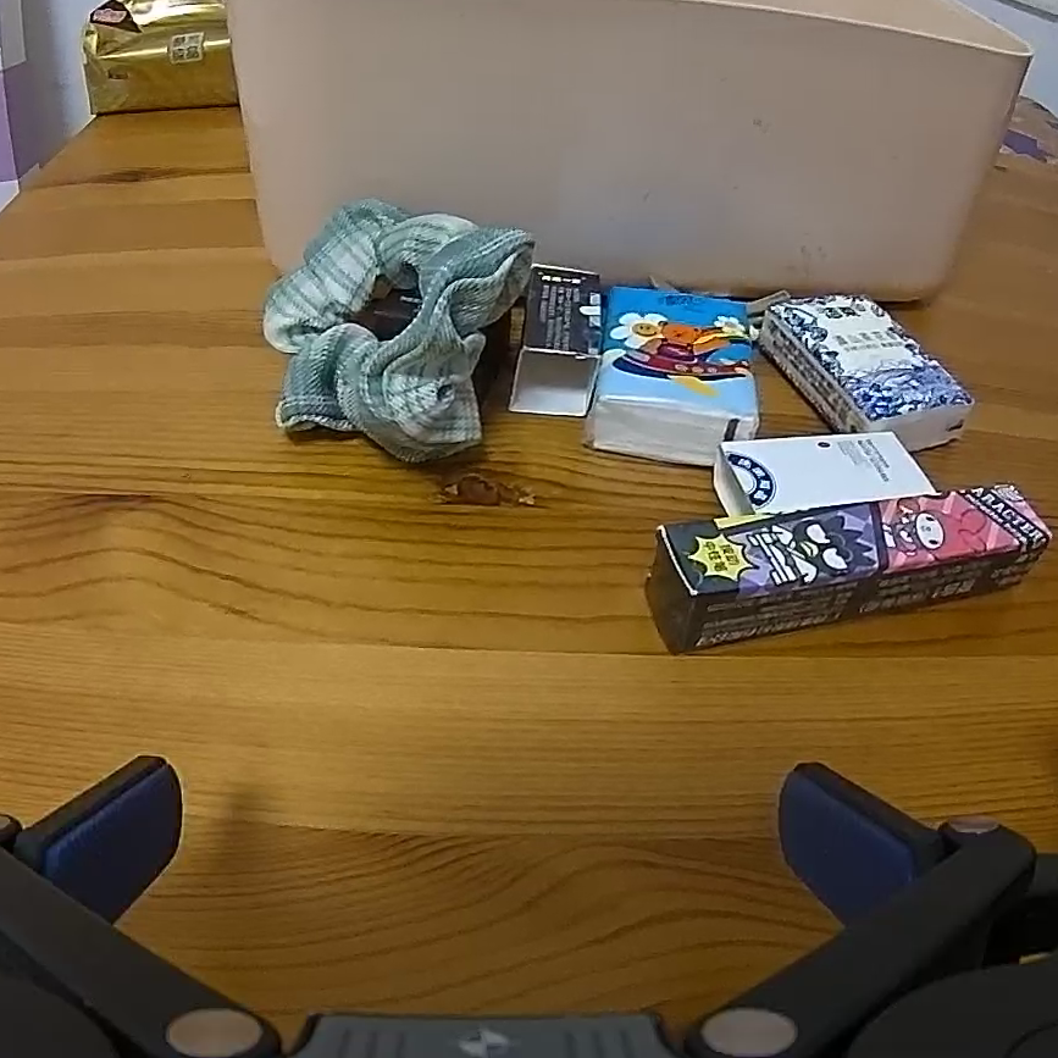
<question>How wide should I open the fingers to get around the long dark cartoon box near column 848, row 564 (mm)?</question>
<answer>29 mm</answer>
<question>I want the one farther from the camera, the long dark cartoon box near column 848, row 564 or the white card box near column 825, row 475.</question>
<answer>The white card box</answer>
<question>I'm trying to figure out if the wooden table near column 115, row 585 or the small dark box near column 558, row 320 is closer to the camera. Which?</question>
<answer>The wooden table</answer>
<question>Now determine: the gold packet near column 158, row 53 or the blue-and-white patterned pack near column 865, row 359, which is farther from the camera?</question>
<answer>The gold packet</answer>
